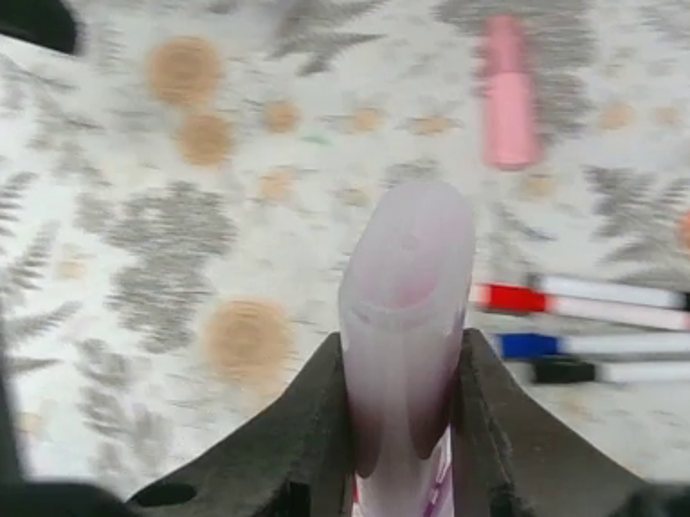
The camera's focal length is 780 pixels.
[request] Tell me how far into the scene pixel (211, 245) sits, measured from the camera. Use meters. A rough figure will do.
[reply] About 0.39 meters.
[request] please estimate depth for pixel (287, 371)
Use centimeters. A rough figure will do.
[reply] About 37 centimeters.
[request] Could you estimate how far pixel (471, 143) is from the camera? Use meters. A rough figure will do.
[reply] About 0.40 meters.
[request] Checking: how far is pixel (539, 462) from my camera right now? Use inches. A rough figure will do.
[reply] About 3 inches.
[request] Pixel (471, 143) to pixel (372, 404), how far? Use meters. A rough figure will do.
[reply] About 0.30 meters.
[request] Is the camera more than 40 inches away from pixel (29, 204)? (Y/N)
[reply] N.
